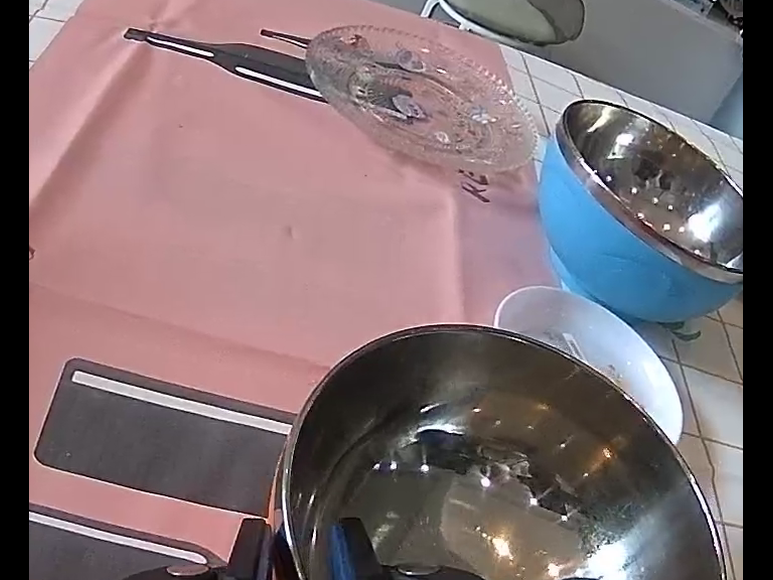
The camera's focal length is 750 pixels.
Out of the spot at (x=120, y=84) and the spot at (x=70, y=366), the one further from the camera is the spot at (x=120, y=84).
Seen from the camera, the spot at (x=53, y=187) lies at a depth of 0.318m.
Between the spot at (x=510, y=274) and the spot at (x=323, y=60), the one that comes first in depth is the spot at (x=510, y=274).
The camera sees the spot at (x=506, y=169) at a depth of 0.469m.
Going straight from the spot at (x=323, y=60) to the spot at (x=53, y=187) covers 0.223m.
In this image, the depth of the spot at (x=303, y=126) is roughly 0.420m.
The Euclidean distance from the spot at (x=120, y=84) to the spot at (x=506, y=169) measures 0.238m.
